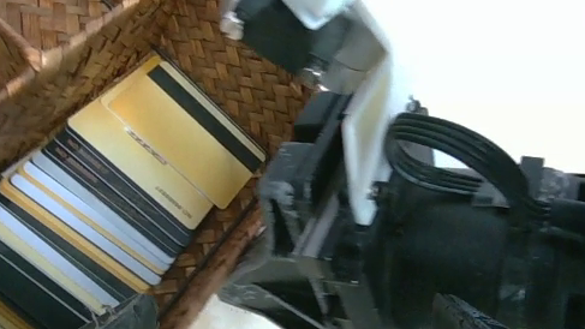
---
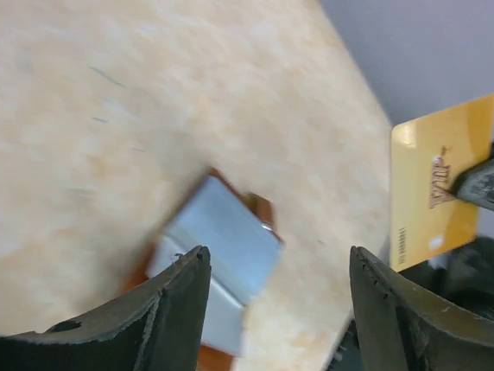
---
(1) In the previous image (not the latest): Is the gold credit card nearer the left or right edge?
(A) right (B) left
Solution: (B)
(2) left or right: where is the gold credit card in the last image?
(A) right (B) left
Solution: (A)
